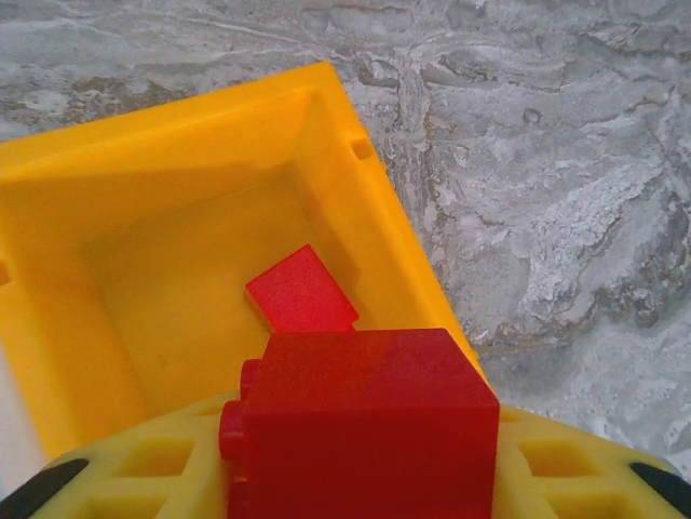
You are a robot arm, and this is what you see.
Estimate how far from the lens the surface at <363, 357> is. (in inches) roughly 2.8 in
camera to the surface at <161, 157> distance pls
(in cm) roughly 14.5 cm
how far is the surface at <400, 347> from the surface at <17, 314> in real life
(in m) roughly 0.100 m
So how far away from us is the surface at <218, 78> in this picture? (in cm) roughly 21.8 cm
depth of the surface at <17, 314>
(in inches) roughly 4.3 in
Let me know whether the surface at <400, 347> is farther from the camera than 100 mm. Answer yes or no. no
